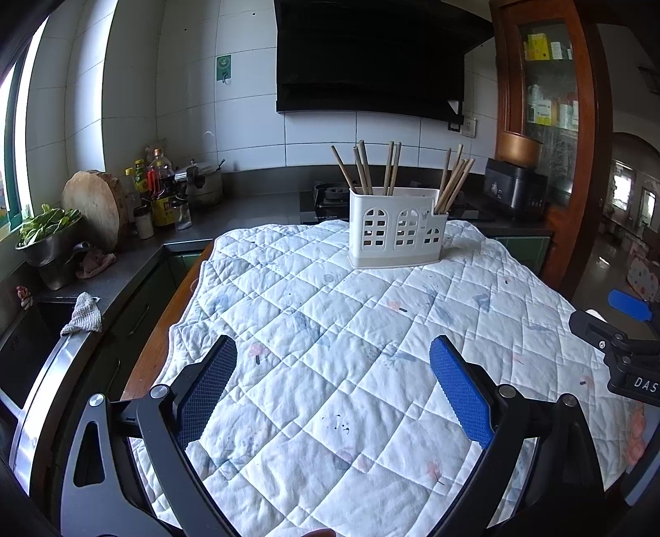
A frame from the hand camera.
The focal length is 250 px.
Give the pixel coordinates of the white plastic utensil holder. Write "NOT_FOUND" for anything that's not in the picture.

(397, 226)

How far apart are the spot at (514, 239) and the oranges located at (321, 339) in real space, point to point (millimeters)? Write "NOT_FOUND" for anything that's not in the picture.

NOT_FOUND

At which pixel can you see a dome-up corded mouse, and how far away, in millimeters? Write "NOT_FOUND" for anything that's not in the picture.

NOT_FOUND

